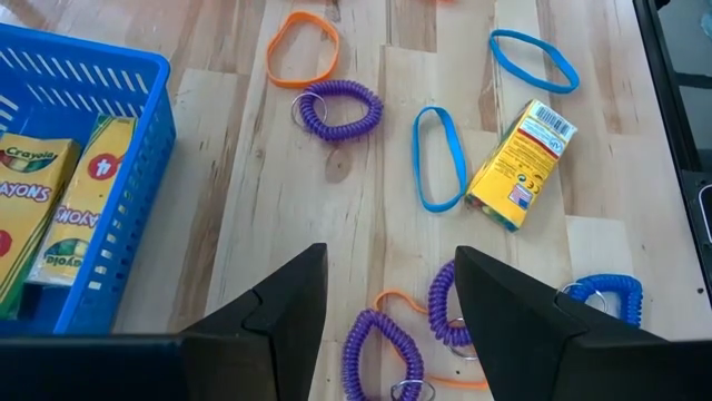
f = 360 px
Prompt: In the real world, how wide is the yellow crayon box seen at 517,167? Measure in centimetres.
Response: 3.8 cm

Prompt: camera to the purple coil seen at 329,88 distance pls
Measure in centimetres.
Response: 24.4 cm

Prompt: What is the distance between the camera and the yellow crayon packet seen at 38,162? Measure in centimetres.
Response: 19.3 cm

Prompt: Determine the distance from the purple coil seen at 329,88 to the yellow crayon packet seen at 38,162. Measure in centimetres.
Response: 17.1 cm

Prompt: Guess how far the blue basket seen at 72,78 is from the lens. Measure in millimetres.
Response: 194 mm

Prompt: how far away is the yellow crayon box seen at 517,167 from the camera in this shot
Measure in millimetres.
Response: 233 mm

